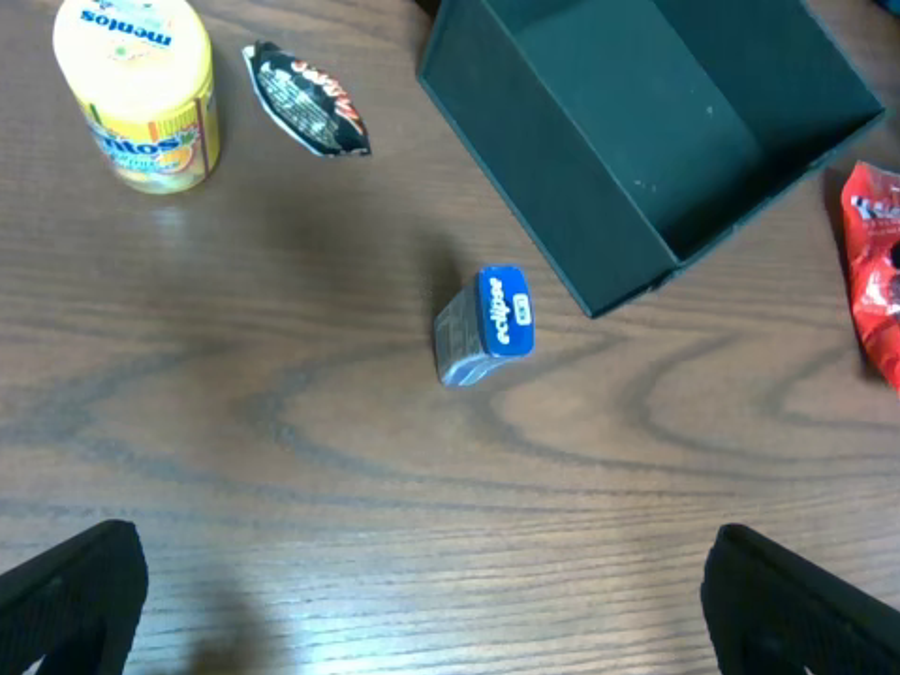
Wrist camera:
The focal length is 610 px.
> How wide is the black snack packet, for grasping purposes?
36 mm.
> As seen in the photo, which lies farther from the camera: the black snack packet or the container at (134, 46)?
The black snack packet.
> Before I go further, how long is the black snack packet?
84 mm.
